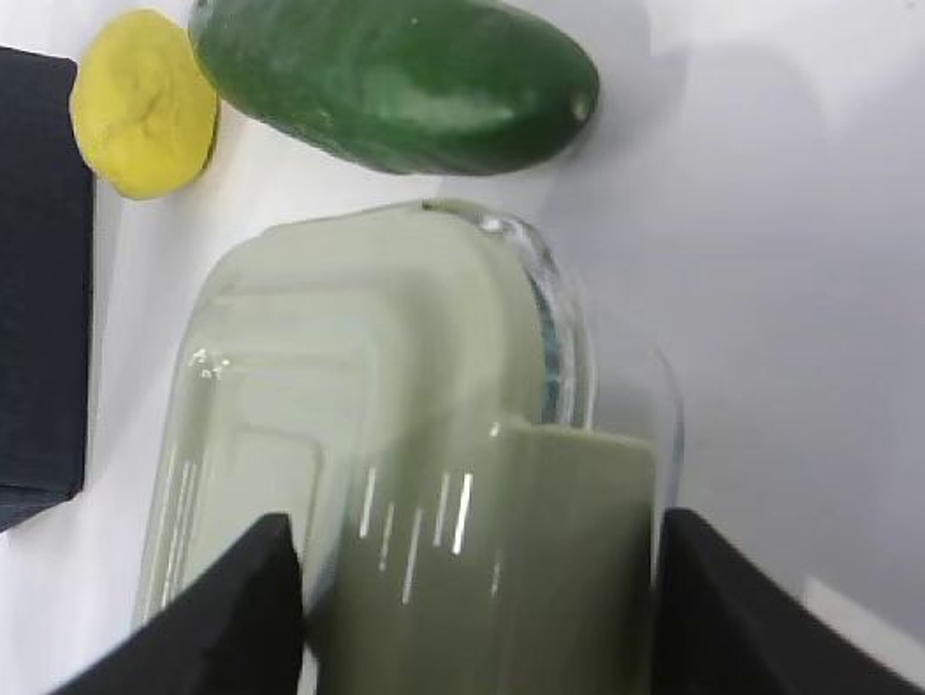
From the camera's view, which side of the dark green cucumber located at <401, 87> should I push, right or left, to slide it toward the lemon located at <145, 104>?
Right

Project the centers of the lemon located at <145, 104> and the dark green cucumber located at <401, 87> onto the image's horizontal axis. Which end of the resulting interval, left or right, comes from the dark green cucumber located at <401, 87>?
Right

